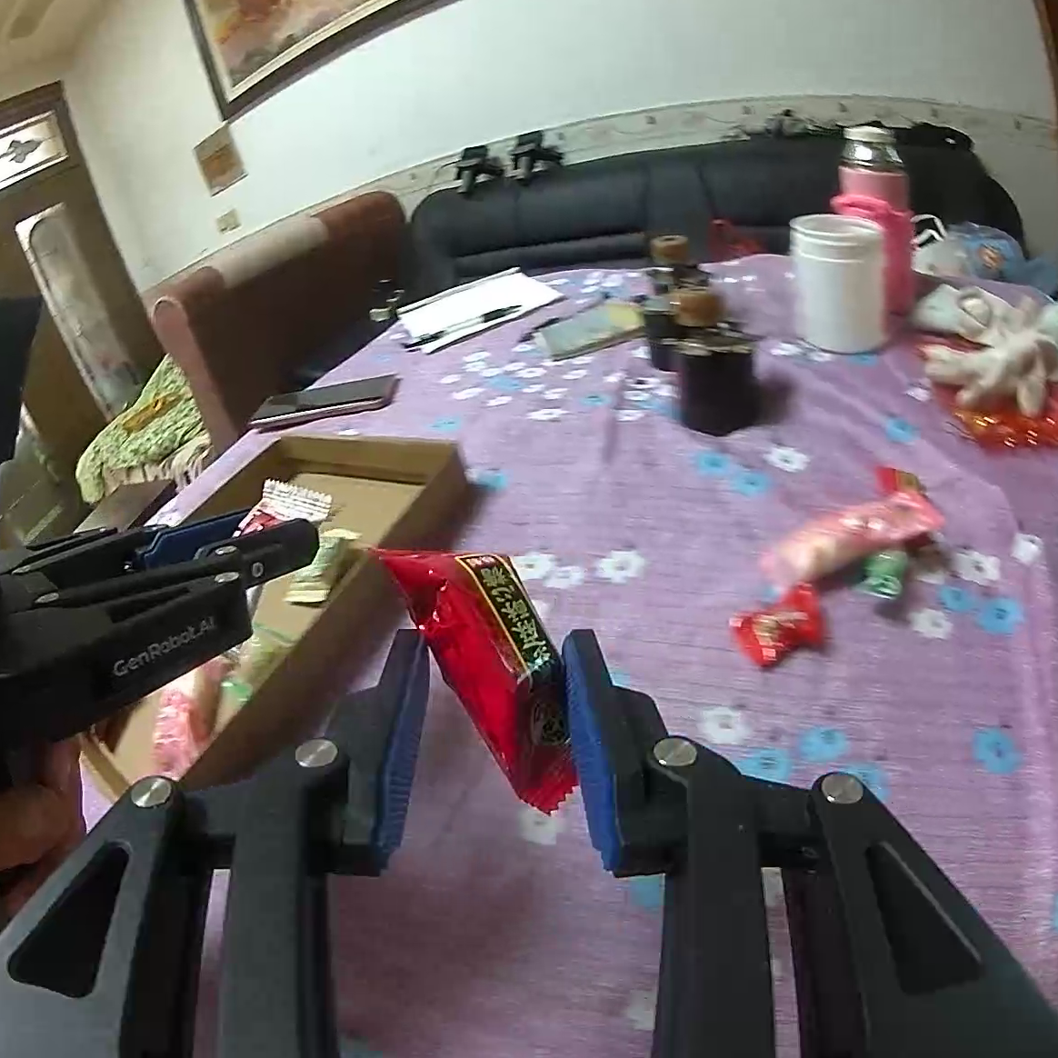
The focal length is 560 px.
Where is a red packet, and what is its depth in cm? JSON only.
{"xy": [471, 611], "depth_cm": 11.0}
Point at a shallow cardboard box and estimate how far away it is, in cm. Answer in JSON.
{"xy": [374, 496], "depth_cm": 41.2}
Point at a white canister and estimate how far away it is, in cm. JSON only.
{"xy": [834, 250], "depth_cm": 34.8}
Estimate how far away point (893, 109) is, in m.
0.964
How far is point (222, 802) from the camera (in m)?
0.065
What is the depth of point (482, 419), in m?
0.464
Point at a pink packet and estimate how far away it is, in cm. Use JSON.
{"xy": [864, 529], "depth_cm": 22.0}
